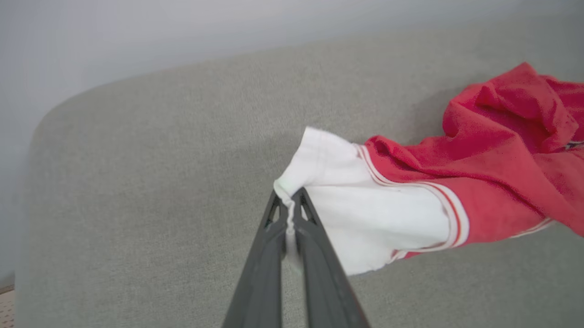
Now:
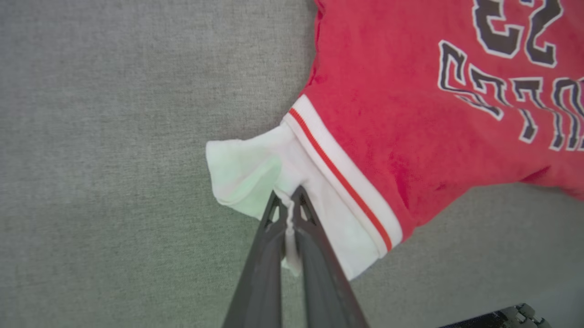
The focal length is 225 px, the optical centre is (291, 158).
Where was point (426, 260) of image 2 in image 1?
out of view
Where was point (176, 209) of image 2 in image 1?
out of view
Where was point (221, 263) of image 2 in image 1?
out of view
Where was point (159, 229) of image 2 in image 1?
out of view
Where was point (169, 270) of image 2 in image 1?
out of view
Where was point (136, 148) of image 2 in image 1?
out of view
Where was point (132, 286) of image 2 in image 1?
out of view
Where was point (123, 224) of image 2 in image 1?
out of view
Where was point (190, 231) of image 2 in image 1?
out of view
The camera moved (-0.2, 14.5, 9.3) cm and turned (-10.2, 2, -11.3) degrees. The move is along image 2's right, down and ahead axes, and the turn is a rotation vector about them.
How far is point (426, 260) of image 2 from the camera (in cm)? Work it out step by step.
In image 1: out of view, so can't triangulate
Depth ≈ 15.6 cm
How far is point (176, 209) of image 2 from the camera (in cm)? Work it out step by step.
In image 1: out of view, so can't triangulate
Depth ≈ 13.6 cm
